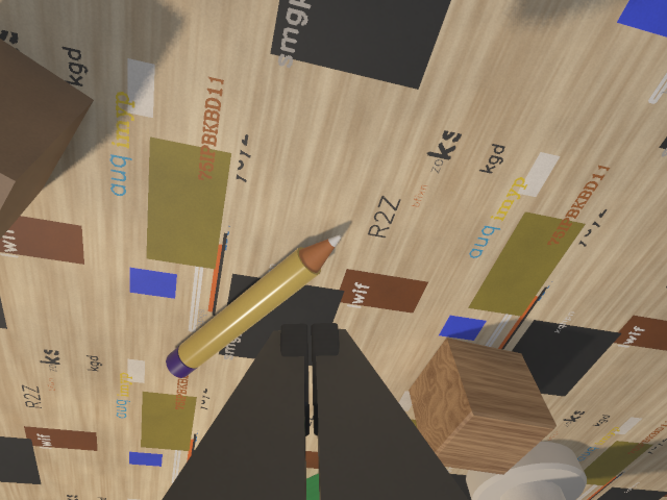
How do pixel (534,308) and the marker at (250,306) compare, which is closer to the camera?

The marker at (250,306).

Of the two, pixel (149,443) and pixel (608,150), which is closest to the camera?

Pixel (608,150).

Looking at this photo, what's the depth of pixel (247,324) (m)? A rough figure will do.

Around 0.24 m.

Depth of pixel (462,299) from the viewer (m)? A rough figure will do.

Around 0.27 m.

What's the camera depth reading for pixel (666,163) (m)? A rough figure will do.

Around 0.22 m.

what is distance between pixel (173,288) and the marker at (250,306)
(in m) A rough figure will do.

Around 0.04 m.

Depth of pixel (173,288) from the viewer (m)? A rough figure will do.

Around 0.25 m.

